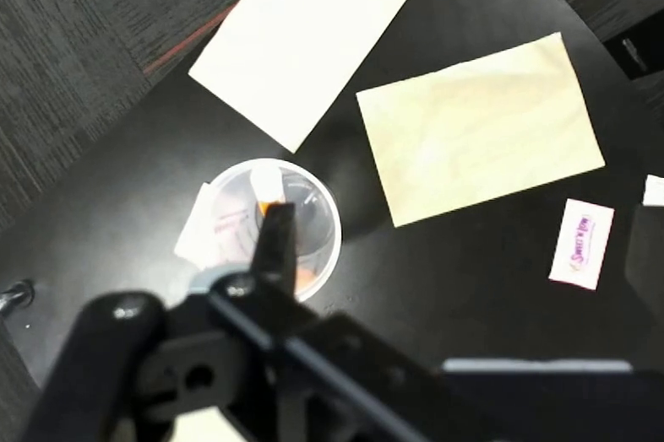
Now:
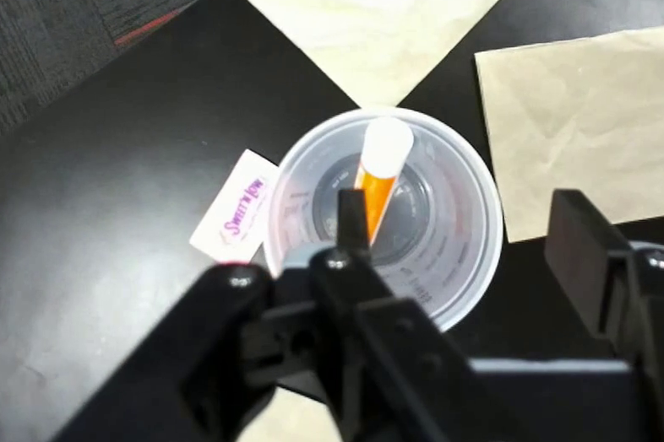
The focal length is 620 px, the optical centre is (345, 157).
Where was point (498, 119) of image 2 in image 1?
[377, 139]
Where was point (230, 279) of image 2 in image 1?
on the gripper
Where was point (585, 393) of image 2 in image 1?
on the gripper
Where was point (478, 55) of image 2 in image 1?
[358, 94]
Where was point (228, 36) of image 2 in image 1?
[181, 105]
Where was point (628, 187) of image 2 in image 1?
[478, 177]
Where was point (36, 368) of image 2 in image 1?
hidden
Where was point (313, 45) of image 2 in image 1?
[241, 104]
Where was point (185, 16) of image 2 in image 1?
[150, 95]
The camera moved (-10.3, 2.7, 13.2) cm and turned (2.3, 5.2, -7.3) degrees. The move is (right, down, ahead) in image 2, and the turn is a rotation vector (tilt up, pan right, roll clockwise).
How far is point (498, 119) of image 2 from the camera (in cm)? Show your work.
Same point in image 1: (377, 139)
Lens distortion: small
With the camera's turn undone = (377, 139) rotated by (-2.3, -5.2, 7.3) degrees = (321, 164)
Disparity in x = 321 − 498 = -177 px
Pixels from centre = 321 − 345 = -24 px
Depth = (focal length × move right − pixels from centre × move ahead) / disparity = (620 × (-10.3) − (-24) × 13.2) / (-177) = (-6386 − (-316.8)) / (-177) = -6069.2 / (-177) = 34.3 cm
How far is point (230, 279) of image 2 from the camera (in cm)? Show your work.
Same point in image 1: it moves with the camera, so can't triangulate
Depth by eye ≈ 11.5 cm
